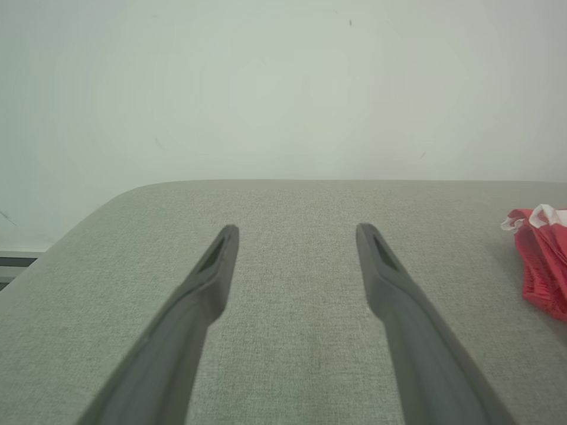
Of the surface at (386, 165) and the surface at (365, 400), the one nearer the lens is the surface at (365, 400).
From the lens, the surface at (122, 149) is about sixty-six centimetres away.
Along the camera's viewing axis, the surface at (370, 114) is sixty-one centimetres out.
The z-distance from the camera to the surface at (329, 151) is sixty-five centimetres.
The z-distance from the camera to the surface at (506, 396) is seventeen centimetres.
From the lens, the surface at (243, 221) is about thirty-six centimetres away.
distance from the surface at (122, 149) to the surface at (329, 151) is roughly forty-seven centimetres
The estimated distance from the surface at (386, 165) to the surface at (370, 114) is twelve centimetres.
